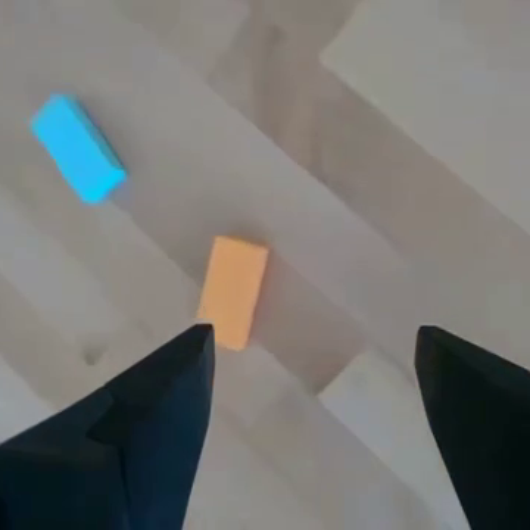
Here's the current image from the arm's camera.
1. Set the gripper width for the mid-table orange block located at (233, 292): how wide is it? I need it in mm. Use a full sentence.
The real width of the mid-table orange block located at (233, 292) is roughly 33 mm.
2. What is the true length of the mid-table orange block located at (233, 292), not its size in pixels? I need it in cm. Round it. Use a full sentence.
The physical length of the mid-table orange block located at (233, 292) comes to roughly 6 cm.
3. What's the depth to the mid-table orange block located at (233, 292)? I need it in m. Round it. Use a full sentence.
The camera sees the mid-table orange block located at (233, 292) at a depth of 0.27 m.
